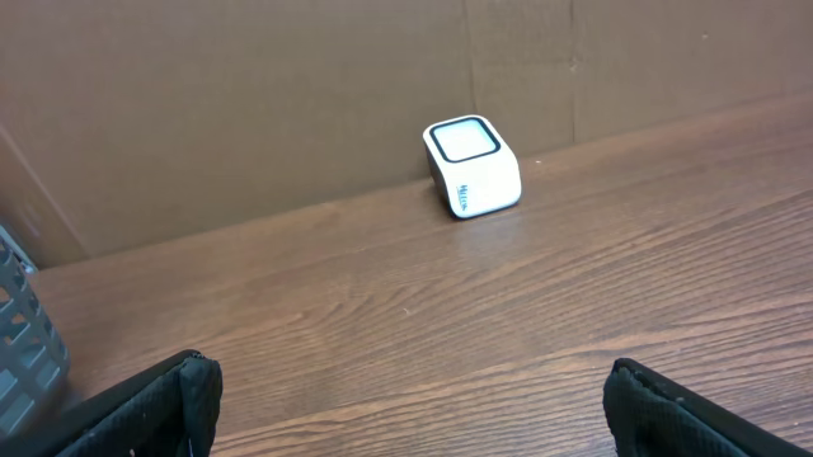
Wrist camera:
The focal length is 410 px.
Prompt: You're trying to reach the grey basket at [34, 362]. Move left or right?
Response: Left.

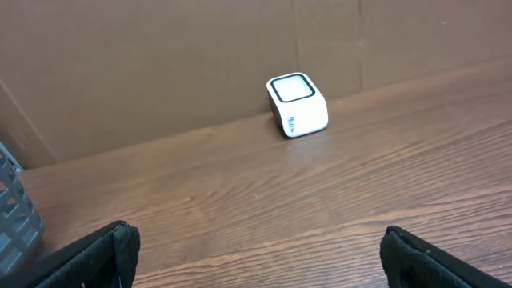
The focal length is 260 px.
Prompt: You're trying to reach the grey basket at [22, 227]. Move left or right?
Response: Left.

